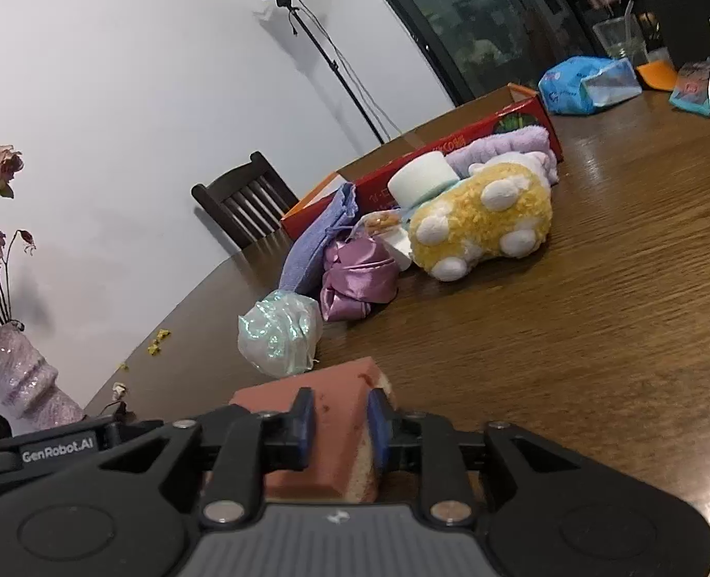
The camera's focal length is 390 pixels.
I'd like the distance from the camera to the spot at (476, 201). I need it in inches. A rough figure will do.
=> Around 9in.
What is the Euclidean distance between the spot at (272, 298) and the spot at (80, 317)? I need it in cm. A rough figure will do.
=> Around 69cm.
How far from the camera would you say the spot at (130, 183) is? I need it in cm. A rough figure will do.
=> Around 88cm.
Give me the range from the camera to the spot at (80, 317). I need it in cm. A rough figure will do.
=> Around 69cm.
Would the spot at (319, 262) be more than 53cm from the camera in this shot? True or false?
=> False.
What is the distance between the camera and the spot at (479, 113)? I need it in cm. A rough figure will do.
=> Around 51cm.
